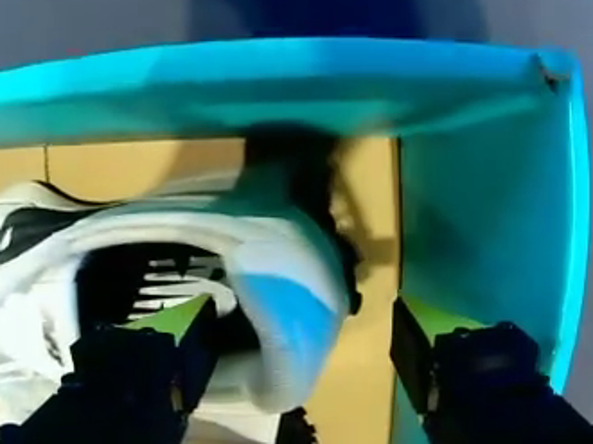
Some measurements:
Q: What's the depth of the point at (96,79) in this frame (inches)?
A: It's roughly 2.6 inches from the lens.
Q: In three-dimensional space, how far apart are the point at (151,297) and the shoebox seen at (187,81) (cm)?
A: I get 12.6 centimetres.
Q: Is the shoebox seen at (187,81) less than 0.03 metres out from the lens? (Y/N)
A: N
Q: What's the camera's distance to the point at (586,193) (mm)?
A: Estimated at 71 millimetres.
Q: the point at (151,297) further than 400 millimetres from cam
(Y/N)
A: N
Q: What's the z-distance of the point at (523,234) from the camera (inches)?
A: Close to 3.6 inches.
